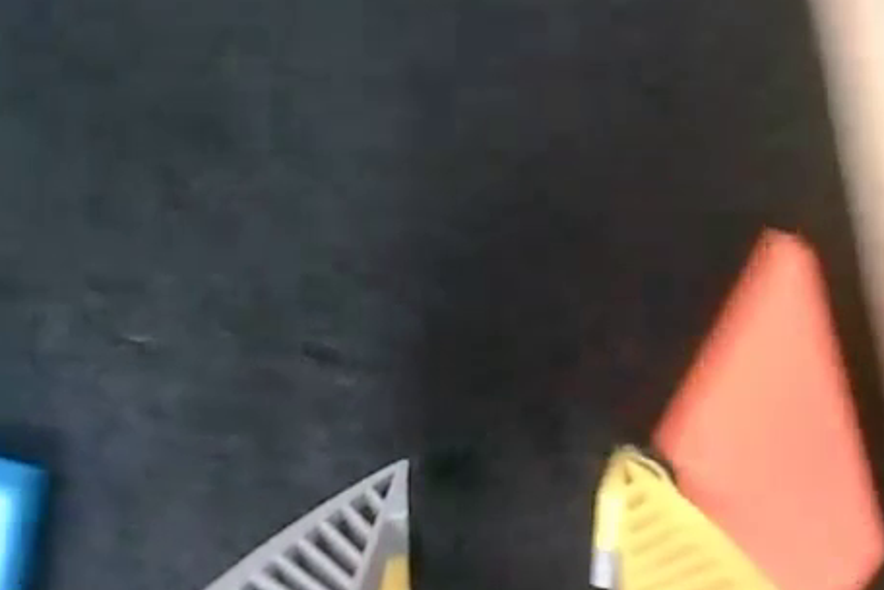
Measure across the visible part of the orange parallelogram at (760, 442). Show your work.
Real span ~ 2.7 cm
Endpoints: (672, 465), (858, 418)
Apparent span = sqrt((858 - 672)**2 + (465 - 418)**2) = 192 px
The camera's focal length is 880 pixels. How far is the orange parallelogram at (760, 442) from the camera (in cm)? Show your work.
Distance from the camera = focal length * real span / apparent span = 880 * 2.7 / 192 = 12.4 cm
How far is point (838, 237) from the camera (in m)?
0.12
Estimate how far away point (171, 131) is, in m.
0.11
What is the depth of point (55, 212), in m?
0.11
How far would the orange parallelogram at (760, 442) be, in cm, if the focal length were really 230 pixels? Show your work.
Distance from the camera = focal length * real span / apparent span = 230 * 2.7 / 192 = 3.2 cm
